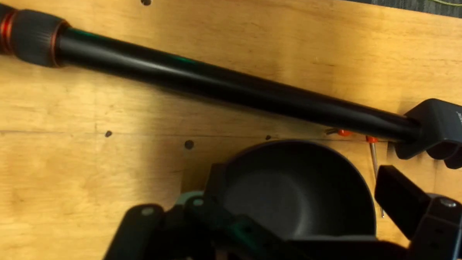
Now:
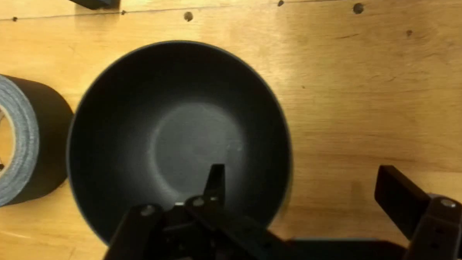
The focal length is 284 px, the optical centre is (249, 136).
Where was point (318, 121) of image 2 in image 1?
hidden
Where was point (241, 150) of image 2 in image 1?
out of view
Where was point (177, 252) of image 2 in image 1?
on the gripper
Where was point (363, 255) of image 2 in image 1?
on the gripper
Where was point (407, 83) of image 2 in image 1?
hidden
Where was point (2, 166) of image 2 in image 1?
out of view
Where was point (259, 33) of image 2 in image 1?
[84, 164]
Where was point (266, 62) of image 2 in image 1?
[93, 195]
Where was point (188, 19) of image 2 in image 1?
out of view
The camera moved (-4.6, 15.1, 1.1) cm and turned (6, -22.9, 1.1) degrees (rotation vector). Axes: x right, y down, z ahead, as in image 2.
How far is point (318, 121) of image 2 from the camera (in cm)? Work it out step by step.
Same point in image 1: hidden, so can't triangulate
Depth ≈ 26.0 cm
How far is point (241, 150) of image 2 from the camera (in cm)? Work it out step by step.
Same point in image 1: out of view, so can't triangulate
Depth ≈ 26.6 cm
